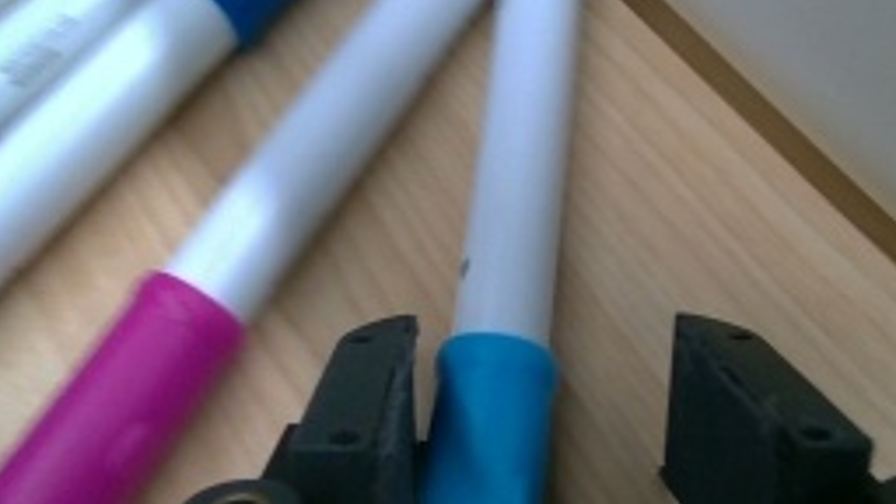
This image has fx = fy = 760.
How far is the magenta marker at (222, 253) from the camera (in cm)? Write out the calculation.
True size ≈ 1.4 cm
Opposite edges: (194, 232), (272, 292)
Size in the image = √((272 - 194)² + (292 - 232)²) = 98 px
Distance = focal length × true size / size in the image = 760 × 1.4 / 98 = 10.9 cm
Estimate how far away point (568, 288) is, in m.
0.124
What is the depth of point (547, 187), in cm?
12.0
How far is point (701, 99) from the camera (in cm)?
13.9
